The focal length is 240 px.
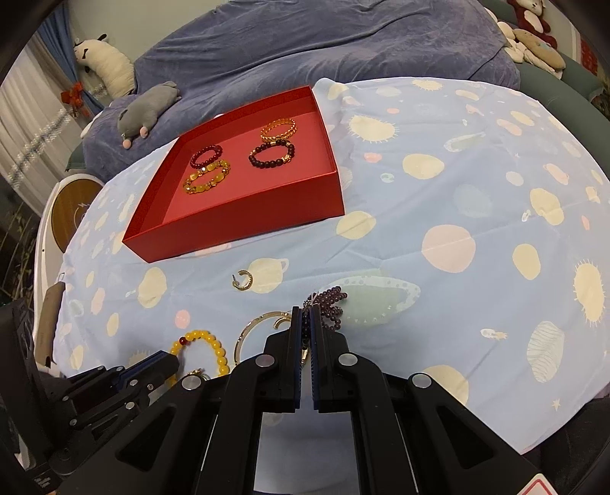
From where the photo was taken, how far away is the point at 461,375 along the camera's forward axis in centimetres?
11.5

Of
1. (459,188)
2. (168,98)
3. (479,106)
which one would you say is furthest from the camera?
(168,98)

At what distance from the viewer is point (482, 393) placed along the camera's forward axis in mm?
102

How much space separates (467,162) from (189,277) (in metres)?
0.320

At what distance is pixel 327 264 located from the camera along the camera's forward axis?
0.185 meters

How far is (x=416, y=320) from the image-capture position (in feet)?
0.475

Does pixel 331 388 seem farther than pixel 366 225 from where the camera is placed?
No

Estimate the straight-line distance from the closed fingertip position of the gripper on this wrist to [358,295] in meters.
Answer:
0.052

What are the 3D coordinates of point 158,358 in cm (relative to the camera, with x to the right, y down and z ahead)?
(-11.6, 8.0, 14.6)

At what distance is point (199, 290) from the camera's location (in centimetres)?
20.6

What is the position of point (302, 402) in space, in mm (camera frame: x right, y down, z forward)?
(-3, 97, 136)

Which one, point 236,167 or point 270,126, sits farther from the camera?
point 270,126

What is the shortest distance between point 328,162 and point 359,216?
0.088 m

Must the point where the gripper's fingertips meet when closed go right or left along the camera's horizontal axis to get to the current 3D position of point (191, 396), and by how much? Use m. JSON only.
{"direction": "left", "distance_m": 0.037}

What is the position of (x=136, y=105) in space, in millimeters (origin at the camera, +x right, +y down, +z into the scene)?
(-840, -748, 759)

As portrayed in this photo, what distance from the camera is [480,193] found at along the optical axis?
0.178 meters

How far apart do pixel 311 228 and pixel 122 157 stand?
1.250 m

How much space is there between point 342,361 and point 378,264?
0.358 feet

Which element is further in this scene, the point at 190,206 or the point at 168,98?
the point at 168,98

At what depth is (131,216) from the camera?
0.331 m

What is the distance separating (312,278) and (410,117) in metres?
0.272

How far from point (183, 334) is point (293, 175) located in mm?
200

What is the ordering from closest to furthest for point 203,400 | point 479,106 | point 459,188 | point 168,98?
point 203,400
point 459,188
point 479,106
point 168,98

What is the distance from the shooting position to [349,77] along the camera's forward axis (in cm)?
66.8

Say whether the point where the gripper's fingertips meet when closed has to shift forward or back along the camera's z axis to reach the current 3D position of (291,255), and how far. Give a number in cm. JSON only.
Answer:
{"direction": "forward", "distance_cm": 6.9}

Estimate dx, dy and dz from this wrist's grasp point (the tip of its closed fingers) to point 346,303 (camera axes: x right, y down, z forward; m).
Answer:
(0.028, -0.003, 0.036)

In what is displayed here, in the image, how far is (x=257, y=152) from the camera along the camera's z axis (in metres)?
0.302
